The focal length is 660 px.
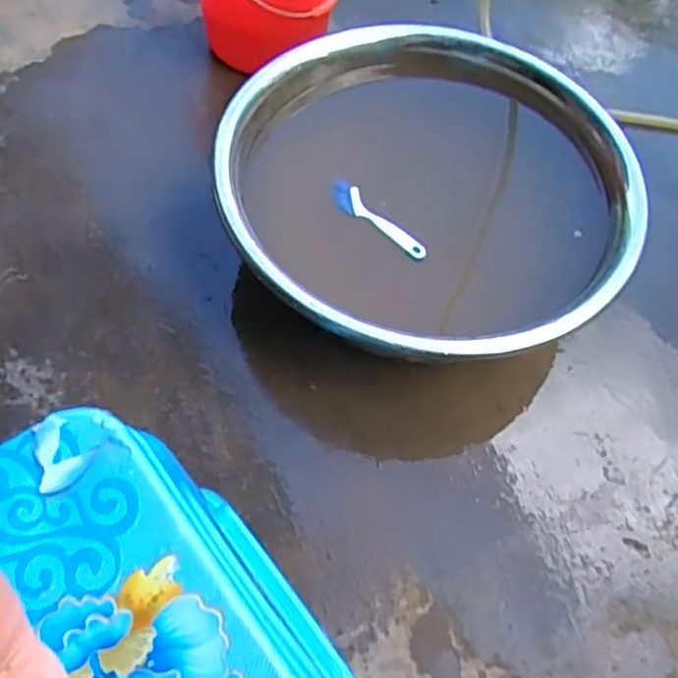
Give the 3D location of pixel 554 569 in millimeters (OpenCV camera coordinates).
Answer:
(284, 304, 872)

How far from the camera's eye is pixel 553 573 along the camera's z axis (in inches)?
34.23

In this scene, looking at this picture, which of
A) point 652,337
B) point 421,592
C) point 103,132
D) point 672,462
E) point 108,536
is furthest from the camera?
point 103,132

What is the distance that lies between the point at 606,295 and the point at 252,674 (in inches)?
26.52

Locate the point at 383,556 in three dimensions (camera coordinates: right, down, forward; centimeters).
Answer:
(5.9, 28.6, 87.0)

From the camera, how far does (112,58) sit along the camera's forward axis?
129.6cm

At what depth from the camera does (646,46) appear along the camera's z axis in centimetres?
156.1

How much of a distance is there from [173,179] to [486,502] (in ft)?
2.462

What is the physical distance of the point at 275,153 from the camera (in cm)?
102.9

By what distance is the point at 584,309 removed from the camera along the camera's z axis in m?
0.835

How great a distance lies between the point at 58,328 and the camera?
998 millimetres

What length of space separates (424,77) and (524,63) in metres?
0.157

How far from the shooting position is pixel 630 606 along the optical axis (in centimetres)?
85.5

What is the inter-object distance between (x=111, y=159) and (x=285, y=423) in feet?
2.019

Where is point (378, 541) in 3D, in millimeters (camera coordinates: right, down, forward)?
(53, 270, 879)

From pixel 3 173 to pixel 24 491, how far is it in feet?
2.918

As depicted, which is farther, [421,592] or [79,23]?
[79,23]

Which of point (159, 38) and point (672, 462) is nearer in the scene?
point (672, 462)

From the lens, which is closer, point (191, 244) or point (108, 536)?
point (108, 536)

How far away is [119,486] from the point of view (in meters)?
0.407

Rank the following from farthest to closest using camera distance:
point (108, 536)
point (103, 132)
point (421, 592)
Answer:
1. point (103, 132)
2. point (421, 592)
3. point (108, 536)

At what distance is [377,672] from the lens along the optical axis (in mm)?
799

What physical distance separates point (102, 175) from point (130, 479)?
89.2 centimetres
